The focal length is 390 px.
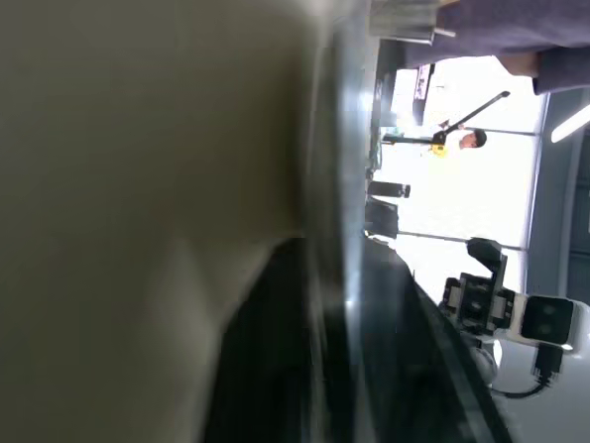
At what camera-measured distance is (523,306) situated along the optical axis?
1.223 feet

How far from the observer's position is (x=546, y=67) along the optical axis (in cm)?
93.8

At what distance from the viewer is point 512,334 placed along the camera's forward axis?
0.37 m

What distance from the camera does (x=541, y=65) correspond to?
3.095 feet

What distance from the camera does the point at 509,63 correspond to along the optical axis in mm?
965
